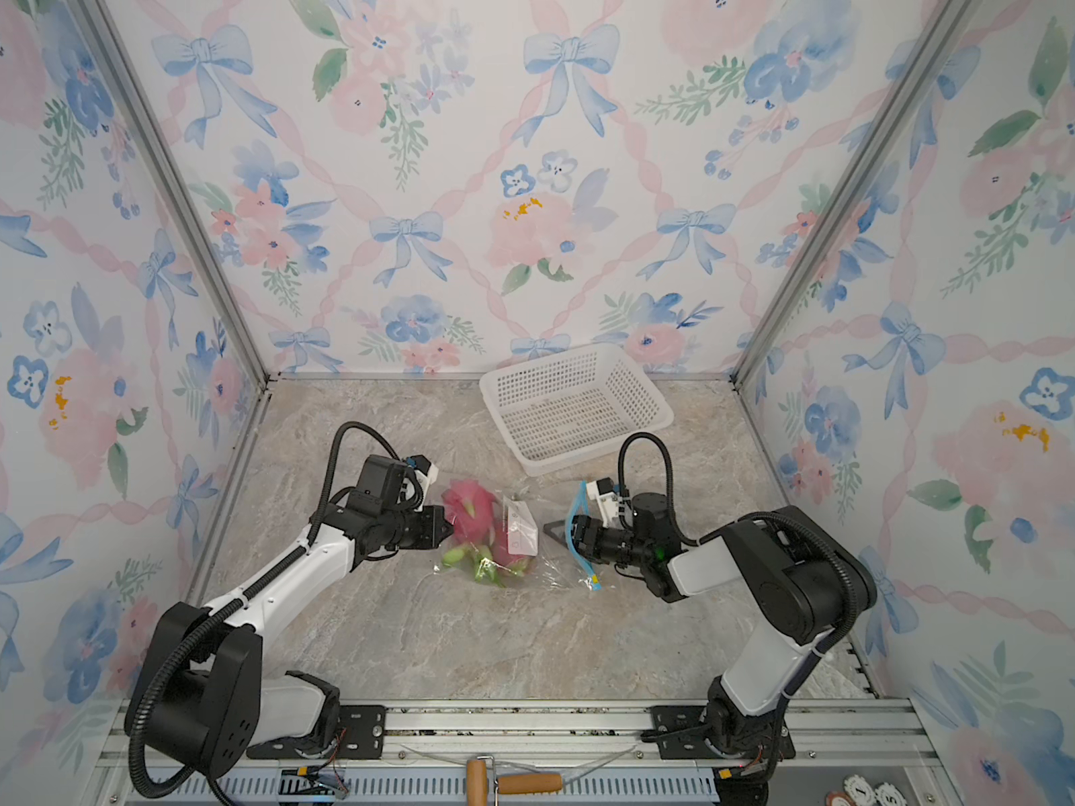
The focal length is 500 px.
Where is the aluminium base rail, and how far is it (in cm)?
(594, 752), 74.3 cm
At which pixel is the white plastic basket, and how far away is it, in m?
(566, 410), 1.156 m
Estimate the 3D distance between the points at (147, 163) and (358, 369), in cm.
57.1
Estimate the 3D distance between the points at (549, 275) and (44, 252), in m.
0.821
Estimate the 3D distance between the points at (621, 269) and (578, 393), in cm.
29.1
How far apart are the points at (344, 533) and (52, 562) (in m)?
0.384
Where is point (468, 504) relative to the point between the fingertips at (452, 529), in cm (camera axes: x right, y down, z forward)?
2.7, -3.9, 2.2
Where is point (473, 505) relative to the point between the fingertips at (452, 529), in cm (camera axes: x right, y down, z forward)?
3.6, -3.7, 3.0
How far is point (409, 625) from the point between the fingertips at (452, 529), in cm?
18.0
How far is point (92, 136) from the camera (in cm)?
71.8
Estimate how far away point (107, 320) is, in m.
0.736
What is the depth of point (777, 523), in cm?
58.5
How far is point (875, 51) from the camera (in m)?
0.753
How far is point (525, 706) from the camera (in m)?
0.787
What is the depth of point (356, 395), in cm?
118.5
